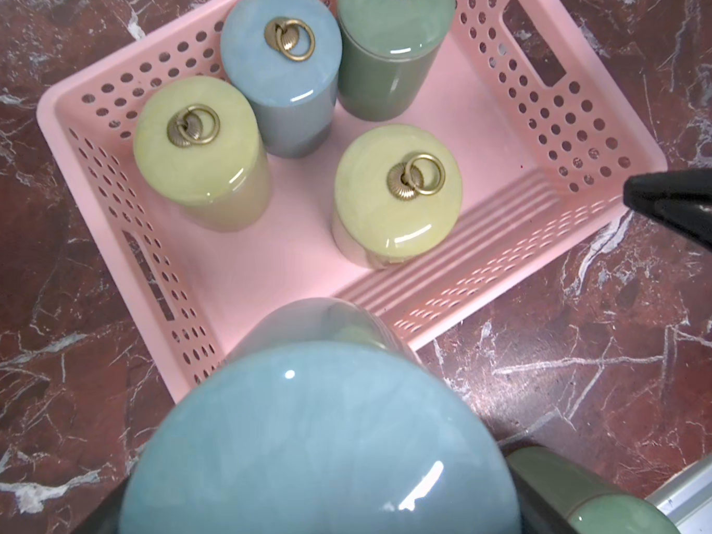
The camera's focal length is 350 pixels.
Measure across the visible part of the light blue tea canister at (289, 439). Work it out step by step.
Real span ~ 6.6 cm
Edge pixels: (151, 439), (492, 439)
Apparent span = 492 - 151 = 341 px
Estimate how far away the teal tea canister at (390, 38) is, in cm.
23.3
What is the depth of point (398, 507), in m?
0.061
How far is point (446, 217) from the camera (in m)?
0.212
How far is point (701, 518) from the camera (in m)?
0.277
